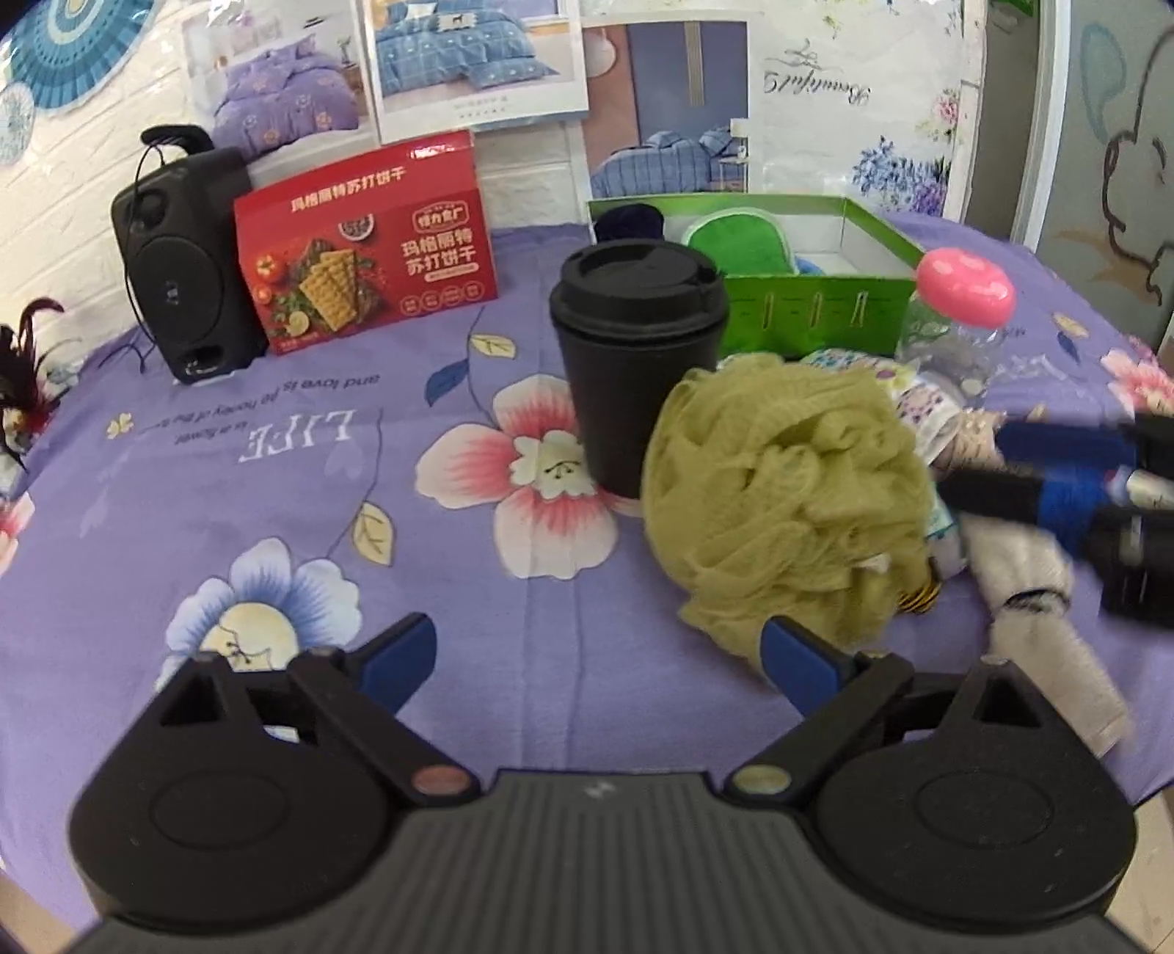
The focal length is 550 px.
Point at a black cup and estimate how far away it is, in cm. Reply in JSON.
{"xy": [637, 310], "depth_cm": 22.0}
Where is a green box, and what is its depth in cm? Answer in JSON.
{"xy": [853, 306], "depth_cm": 34.3}
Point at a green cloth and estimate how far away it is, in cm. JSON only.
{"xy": [780, 475], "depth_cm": 16.9}
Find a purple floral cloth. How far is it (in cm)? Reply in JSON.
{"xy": [287, 505], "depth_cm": 30.3}
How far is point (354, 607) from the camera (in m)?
0.249
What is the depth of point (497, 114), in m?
0.429
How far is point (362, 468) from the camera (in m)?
0.322
